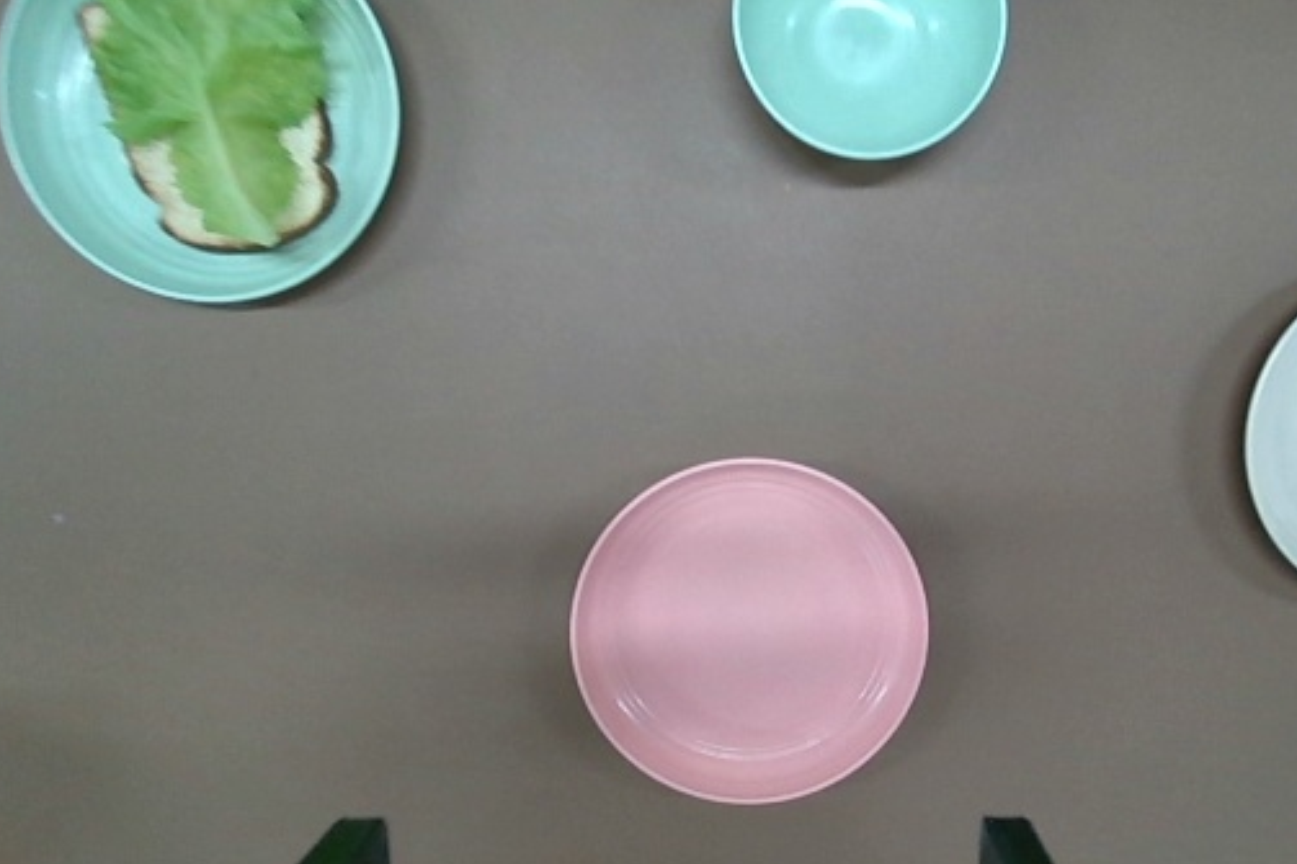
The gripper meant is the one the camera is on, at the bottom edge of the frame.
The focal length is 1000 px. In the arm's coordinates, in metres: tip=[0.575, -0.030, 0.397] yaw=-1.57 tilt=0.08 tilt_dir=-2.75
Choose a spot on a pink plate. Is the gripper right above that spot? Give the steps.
Pink plate: pixel (749, 630)
Where the gripper would land: (711, 466)
Gap right in the picture ≈ 0.019 m
Gap up in the picture ≈ -0.099 m
Picture right, in the arm's axes = (cos(yaw), sin(yaw)) = (cos(-1.57), sin(-1.57)) = (0.001, -1.000)
Picture up, in the arm's axes = (-sin(yaw), cos(yaw)) = (1.000, 0.001)
Move = gap right × picture right + gap up × picture up = 0.019 × (0.001, -1.000) + (-0.099) × (1.000, 0.001) = (-0.099, -0.019) m
New position = tip + move = (0.575, -0.030) + (-0.099, -0.019) = (0.476, -0.049) m
Length of the move = √((-0.099)² + (-0.019)²) = 0.101 m
Lined up (within 0.02 m)? 0.101 ≥ 0.02, so no
